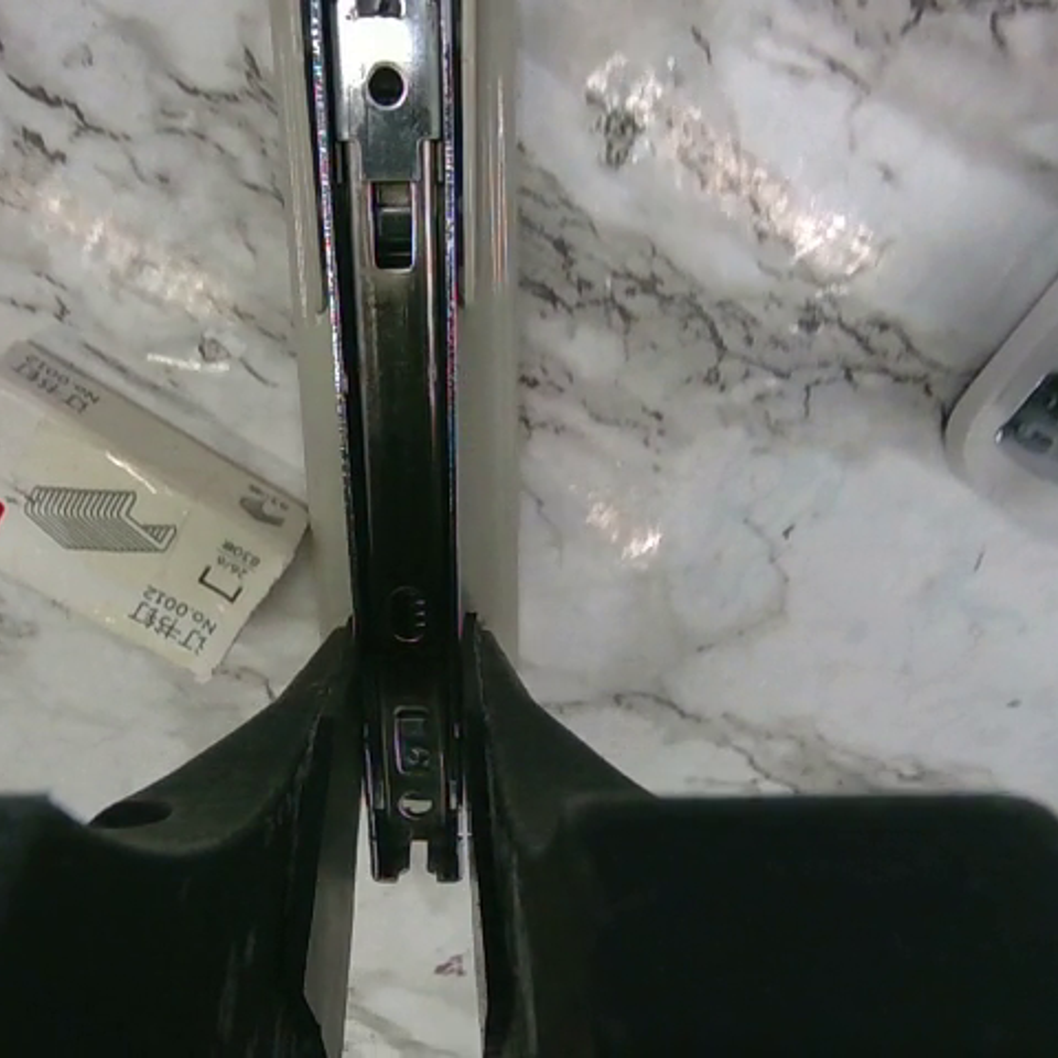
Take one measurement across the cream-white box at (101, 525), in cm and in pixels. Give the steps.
Actual size: about 3.4 cm
Endpoints: (57, 599), (163, 424)
Size in the image = sqrt((163 - 57)^2 + (599 - 424)^2) = 205 px
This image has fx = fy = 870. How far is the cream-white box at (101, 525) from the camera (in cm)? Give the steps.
Depth = focal length * actual size / size in the image = 870 * 3.4 / 205 = 14.4 cm
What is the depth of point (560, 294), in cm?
13.4
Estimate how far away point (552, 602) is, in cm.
16.0
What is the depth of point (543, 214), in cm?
12.9
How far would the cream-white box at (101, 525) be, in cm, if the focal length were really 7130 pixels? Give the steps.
Depth = focal length * actual size / size in the image = 7130 * 3.4 / 205 = 118.3 cm
